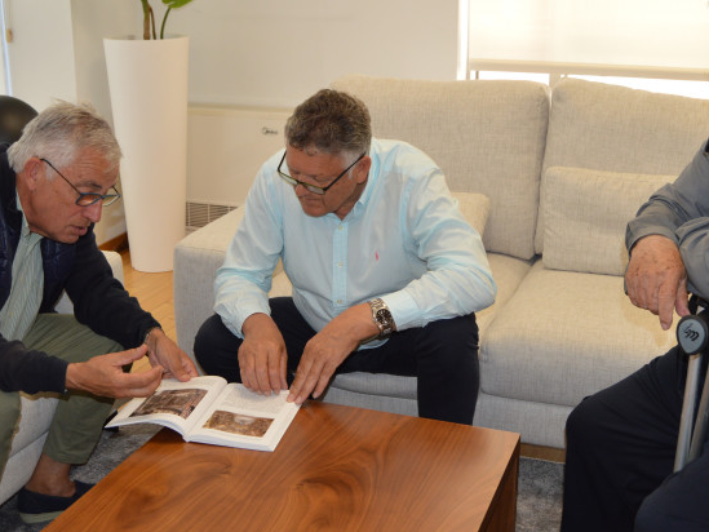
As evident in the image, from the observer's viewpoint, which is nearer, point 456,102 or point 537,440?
point 537,440

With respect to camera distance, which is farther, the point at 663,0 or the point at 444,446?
the point at 663,0

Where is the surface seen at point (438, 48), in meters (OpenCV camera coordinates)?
(0.37, -0.95, 3.97)

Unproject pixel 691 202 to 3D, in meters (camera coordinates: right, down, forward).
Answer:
(0.71, -0.13, 1.92)

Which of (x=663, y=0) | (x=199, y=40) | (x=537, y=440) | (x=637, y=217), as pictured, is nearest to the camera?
(x=637, y=217)

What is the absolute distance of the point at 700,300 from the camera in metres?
1.74

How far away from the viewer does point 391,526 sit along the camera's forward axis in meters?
1.50

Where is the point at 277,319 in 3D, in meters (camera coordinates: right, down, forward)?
(-0.19, 0.13, 2.30)

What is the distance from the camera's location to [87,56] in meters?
4.01

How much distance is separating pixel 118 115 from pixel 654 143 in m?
2.14

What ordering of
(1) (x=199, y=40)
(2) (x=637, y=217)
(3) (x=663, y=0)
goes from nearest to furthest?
(2) (x=637, y=217), (3) (x=663, y=0), (1) (x=199, y=40)

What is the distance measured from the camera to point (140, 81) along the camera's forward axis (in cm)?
369

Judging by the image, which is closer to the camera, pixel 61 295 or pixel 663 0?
pixel 61 295

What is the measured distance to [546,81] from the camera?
12.9 ft

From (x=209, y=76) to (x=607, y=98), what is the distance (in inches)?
86.9

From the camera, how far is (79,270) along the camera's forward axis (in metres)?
2.28

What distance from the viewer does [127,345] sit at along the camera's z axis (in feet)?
7.24

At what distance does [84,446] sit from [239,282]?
1.83 ft

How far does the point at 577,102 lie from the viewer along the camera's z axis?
9.20ft

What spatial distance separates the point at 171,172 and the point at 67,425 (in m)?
1.84

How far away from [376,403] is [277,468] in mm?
790

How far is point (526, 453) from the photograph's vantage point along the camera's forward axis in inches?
102

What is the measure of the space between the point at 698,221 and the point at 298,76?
109 inches
